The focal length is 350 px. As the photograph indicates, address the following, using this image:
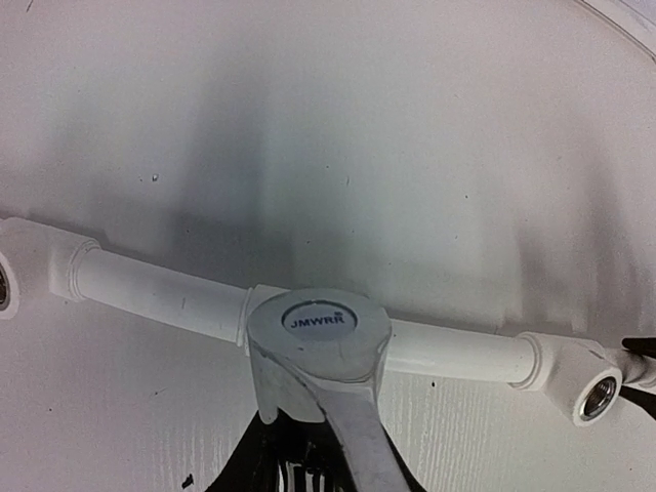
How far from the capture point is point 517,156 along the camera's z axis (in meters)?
0.21

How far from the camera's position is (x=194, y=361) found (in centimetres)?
16.4

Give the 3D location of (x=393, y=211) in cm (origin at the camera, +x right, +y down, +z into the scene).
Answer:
(4.1, -1.6, 19.1)

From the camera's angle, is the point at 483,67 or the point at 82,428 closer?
the point at 82,428

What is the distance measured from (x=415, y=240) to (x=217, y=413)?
0.14 meters

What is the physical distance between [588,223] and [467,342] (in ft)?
0.50

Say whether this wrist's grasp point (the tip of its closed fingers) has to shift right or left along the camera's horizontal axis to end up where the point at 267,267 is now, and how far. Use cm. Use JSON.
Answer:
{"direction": "left", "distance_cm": 2.7}

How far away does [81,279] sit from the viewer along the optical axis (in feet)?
0.46

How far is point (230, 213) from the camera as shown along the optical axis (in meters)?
0.18

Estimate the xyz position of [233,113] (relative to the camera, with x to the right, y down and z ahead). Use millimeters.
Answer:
(-50, -74, 192)

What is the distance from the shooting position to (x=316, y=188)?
0.618 feet

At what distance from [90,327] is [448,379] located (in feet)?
0.66

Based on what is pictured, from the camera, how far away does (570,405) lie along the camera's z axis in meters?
0.13

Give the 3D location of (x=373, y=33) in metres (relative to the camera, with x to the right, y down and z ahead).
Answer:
(0.038, -0.146, 0.215)

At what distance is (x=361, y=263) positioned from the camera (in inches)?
7.22

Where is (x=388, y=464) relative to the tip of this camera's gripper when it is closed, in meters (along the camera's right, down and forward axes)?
(0.014, -0.005, -0.032)

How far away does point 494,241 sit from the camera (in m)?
0.20

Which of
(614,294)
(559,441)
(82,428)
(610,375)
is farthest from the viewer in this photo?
(614,294)

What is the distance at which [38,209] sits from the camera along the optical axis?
0.17 meters

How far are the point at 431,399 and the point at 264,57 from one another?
0.748 ft

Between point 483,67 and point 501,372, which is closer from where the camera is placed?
point 501,372

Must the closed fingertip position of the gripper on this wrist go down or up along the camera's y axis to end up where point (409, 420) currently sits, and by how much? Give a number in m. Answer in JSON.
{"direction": "down", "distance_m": 0.047}

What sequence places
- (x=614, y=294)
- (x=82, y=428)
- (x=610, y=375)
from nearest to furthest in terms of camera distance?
(x=610, y=375) < (x=82, y=428) < (x=614, y=294)

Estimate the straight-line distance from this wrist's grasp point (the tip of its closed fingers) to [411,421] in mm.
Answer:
103

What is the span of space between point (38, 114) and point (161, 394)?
8.06 inches

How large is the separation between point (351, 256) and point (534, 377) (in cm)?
12.2

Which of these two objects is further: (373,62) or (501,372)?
(373,62)
